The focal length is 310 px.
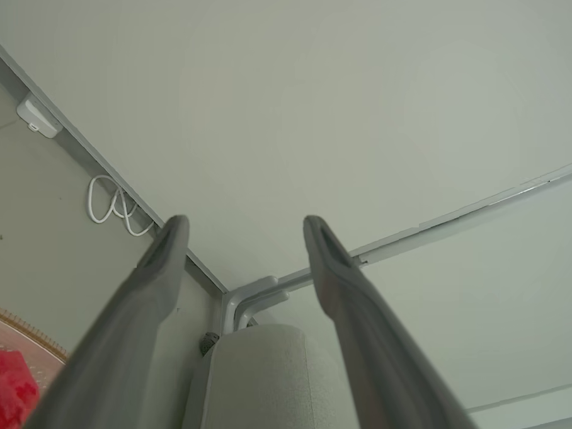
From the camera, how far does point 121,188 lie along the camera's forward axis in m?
0.797

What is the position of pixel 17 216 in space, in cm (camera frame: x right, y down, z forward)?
(-50.9, 0.5, 52.5)

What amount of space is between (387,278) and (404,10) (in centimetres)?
70.8

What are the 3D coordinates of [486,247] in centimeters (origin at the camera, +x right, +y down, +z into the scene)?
(56.0, 9.3, 90.2)

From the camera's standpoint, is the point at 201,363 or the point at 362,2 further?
the point at 201,363

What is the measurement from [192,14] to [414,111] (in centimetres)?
49.5

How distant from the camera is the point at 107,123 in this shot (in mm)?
647

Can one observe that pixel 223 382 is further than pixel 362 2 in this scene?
Yes

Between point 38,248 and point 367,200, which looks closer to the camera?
point 38,248

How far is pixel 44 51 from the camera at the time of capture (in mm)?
553

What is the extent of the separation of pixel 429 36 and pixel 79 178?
82.9 centimetres

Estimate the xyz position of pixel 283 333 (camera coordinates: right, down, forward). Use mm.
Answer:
(-6, 271, 707)

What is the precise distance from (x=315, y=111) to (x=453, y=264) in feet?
2.049

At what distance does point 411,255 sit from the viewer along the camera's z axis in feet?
3.006

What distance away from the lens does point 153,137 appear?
2.209 ft

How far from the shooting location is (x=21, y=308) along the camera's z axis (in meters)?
0.474

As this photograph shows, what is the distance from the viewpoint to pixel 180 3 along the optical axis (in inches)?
20.78

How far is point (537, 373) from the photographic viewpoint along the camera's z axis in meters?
1.262

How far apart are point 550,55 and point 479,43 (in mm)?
155

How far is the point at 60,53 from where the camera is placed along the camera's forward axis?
1.826 feet

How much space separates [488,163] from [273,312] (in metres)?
0.757
